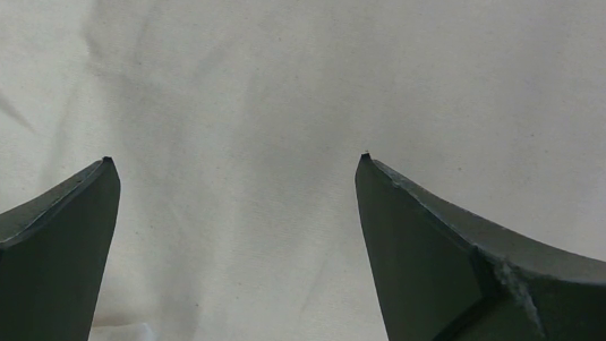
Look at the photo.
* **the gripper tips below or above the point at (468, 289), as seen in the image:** Above
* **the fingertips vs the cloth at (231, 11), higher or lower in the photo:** Lower
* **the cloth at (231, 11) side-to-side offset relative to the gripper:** Left 3 mm
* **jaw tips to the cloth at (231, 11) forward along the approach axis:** 93 mm
